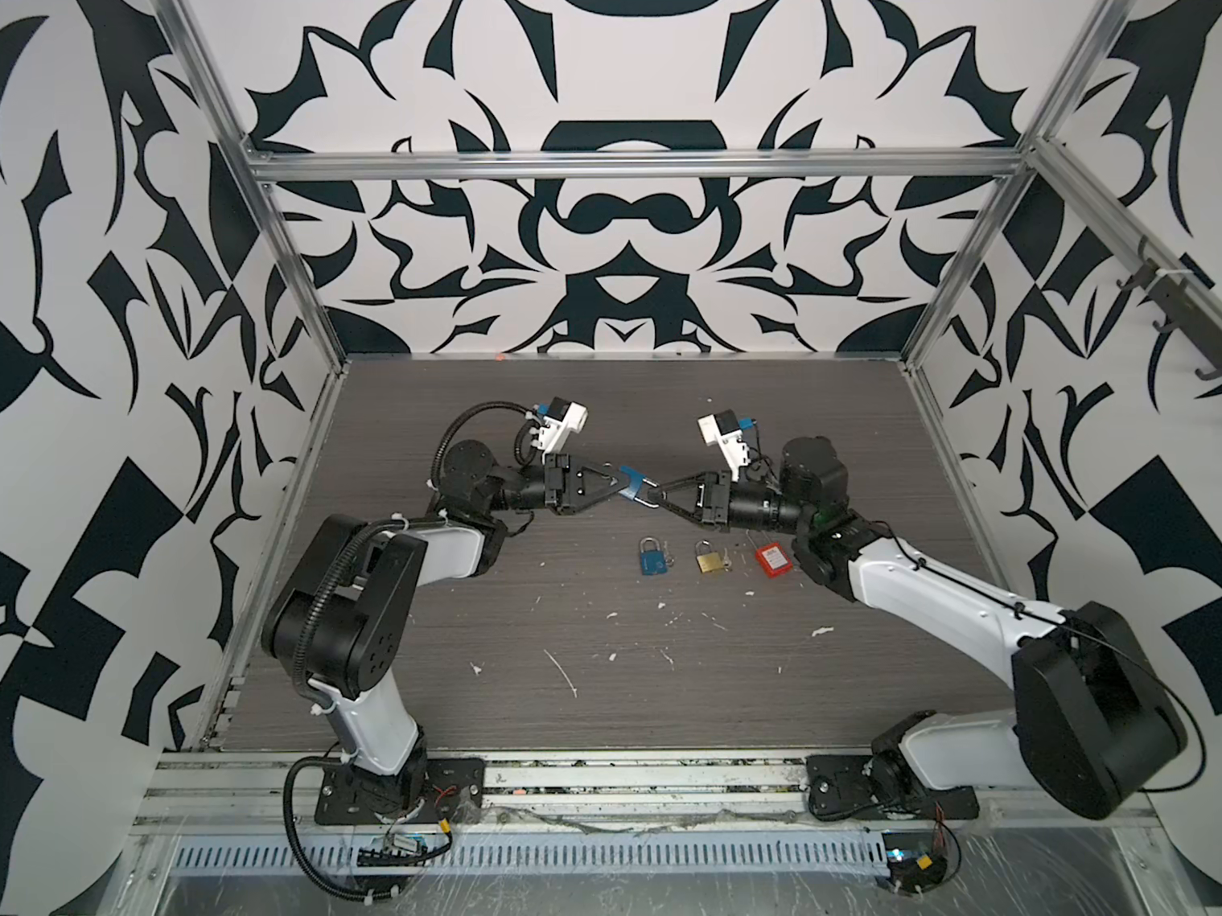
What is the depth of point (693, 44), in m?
0.837
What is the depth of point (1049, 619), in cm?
47.3
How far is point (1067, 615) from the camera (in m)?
0.474
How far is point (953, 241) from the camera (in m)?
1.088
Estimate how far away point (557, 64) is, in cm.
85.5
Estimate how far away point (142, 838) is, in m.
0.724
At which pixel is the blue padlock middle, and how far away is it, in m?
(654, 561), 0.950 m
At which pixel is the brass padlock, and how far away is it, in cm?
(708, 560), 96.4 cm
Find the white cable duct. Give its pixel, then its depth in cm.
(784, 850), 72.3 cm
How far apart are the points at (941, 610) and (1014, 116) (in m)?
0.805
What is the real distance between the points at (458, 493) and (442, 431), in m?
0.072
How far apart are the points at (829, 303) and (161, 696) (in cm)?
124.1
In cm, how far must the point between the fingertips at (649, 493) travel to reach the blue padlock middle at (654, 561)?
22.6
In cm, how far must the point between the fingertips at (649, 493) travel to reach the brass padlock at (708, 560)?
26.0
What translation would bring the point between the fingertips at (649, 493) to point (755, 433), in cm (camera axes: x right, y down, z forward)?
13.0, -7.6, -1.2
